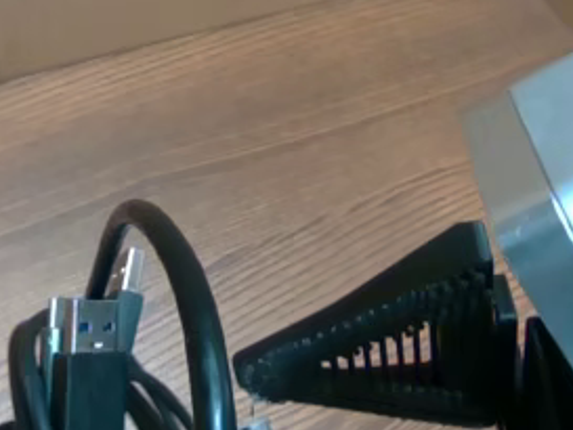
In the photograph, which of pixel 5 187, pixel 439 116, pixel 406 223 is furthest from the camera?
pixel 439 116

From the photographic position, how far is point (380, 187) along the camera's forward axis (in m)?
0.739

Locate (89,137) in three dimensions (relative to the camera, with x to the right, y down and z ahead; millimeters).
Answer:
(-195, -76, 662)

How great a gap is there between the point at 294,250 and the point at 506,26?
48.5 cm

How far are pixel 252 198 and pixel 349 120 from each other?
163 millimetres

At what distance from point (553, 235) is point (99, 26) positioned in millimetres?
655

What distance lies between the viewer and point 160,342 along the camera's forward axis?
0.581m

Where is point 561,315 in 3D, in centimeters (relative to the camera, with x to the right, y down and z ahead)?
(3.9, 1.4, 10.0)

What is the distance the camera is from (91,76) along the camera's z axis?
0.699m

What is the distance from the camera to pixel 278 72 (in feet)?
2.550

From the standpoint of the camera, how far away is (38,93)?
0.669 meters

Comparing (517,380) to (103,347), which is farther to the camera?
(517,380)

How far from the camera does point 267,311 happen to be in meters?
0.626

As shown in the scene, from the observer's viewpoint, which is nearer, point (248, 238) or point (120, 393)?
point (120, 393)

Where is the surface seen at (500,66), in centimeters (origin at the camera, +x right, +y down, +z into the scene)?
(26.9, -18.8, 89.4)

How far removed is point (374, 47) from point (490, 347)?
0.698m

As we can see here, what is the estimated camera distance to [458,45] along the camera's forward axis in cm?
89.0

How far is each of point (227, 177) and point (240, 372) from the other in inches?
19.70

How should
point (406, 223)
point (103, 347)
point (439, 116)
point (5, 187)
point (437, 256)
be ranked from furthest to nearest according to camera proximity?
point (439, 116)
point (406, 223)
point (5, 187)
point (437, 256)
point (103, 347)

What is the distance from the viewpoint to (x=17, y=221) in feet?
1.958

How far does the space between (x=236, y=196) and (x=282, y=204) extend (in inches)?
1.88

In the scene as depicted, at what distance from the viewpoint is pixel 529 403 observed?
0.607ft

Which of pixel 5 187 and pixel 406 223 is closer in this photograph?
pixel 5 187
